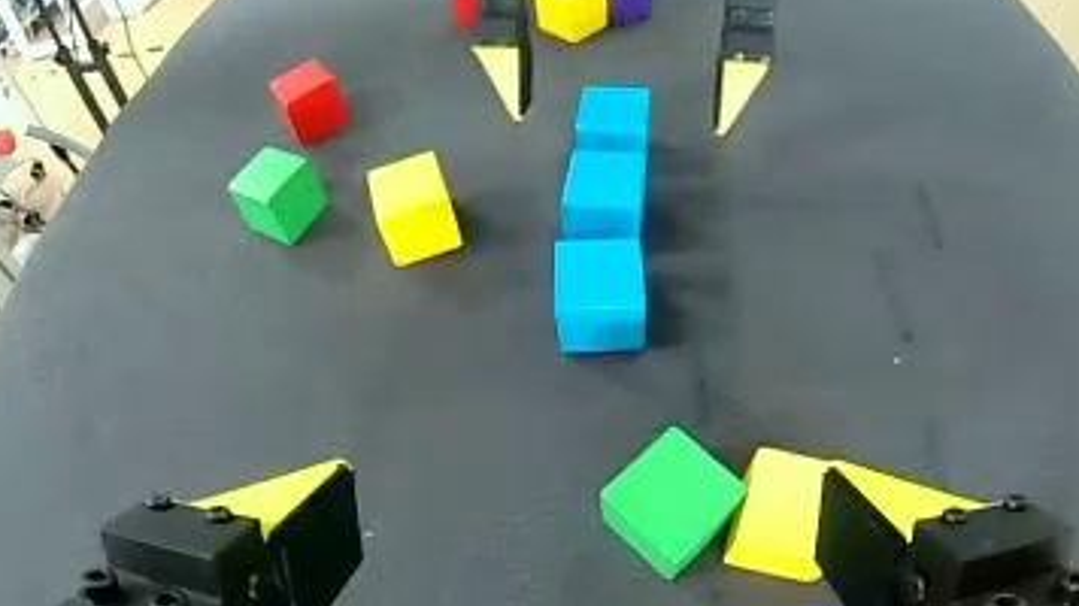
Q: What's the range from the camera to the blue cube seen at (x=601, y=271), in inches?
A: 9 inches
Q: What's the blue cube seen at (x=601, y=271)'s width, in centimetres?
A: 3 centimetres
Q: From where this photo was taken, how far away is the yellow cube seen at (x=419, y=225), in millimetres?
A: 247 millimetres
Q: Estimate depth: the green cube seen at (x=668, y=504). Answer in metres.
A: 0.16 metres
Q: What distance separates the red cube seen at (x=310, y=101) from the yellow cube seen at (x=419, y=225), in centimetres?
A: 12 centimetres
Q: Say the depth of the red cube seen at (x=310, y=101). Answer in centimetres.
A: 30 centimetres
